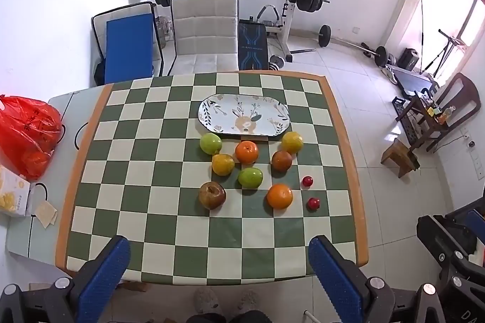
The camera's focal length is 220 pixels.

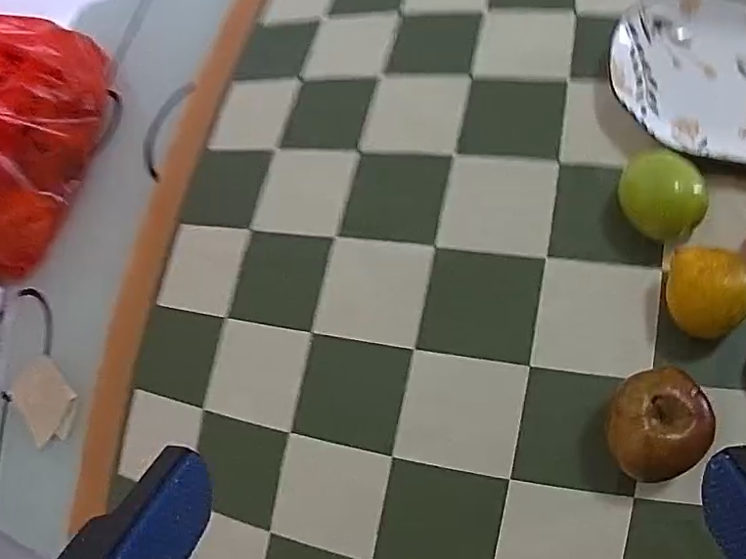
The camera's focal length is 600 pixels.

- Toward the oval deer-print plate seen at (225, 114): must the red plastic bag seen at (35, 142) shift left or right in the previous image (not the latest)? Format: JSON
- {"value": "right"}
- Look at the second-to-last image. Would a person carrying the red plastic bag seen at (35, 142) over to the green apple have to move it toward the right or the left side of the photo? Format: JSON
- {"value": "right"}
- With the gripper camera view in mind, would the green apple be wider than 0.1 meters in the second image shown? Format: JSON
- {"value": false}
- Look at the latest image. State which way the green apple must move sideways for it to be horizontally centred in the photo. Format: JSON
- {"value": "left"}
